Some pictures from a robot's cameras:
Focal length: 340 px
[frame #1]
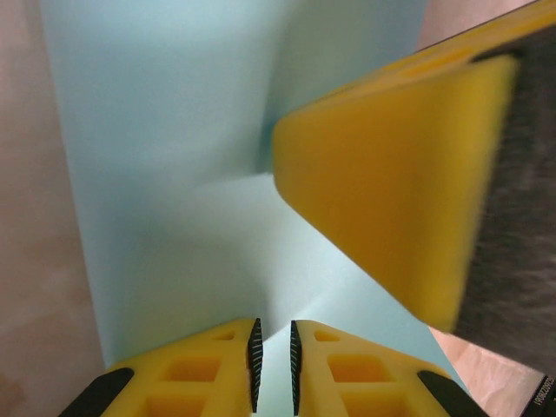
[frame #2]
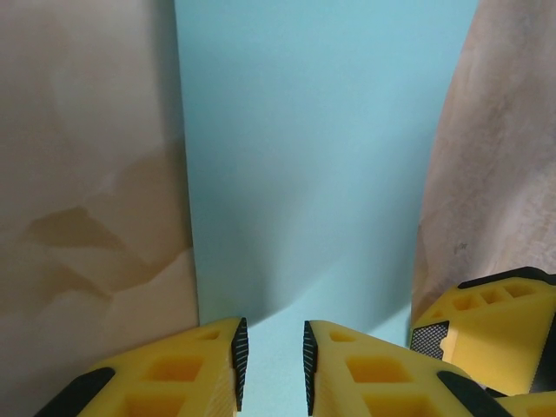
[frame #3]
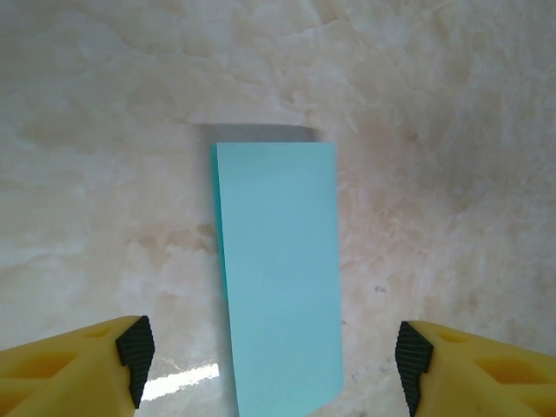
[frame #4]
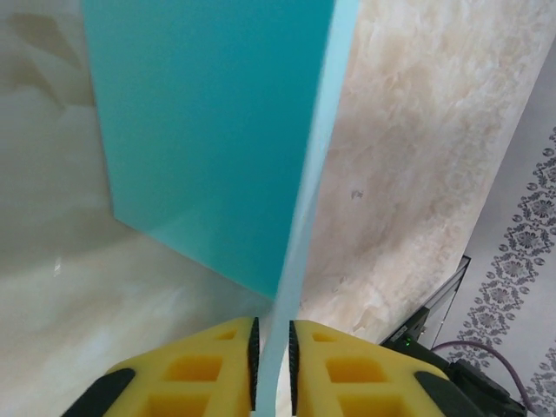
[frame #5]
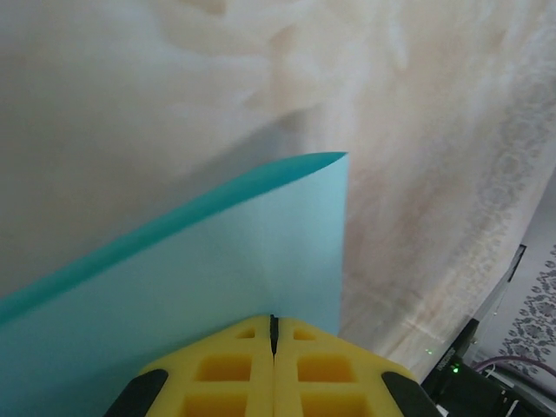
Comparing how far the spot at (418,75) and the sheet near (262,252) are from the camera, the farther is the spot at (418,75).
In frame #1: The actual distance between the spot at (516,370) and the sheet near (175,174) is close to 33.0 cm.
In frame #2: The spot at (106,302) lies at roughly 6.8 cm from the camera.
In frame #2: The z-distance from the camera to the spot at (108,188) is 6.1 cm.
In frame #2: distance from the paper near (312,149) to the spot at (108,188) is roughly 5.1 cm
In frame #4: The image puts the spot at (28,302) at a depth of 9.7 cm.
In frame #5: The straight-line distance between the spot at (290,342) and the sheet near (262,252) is 2.1 cm.
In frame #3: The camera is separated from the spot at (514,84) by 45.4 cm.
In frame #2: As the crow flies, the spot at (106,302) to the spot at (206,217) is 2.6 cm.
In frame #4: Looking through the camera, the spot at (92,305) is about 11.2 cm away.
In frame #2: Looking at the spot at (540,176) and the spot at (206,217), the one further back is the spot at (540,176).
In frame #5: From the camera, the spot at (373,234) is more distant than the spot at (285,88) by 6.3 cm.
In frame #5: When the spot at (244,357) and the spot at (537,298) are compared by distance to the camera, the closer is the spot at (244,357).
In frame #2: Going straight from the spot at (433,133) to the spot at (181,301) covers 10.5 cm.
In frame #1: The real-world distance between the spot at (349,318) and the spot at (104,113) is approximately 9.8 cm.
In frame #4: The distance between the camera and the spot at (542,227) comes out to 56.8 cm.
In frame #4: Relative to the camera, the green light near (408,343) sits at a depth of 43.9 cm.
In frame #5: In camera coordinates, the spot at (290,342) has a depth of 7.6 cm.
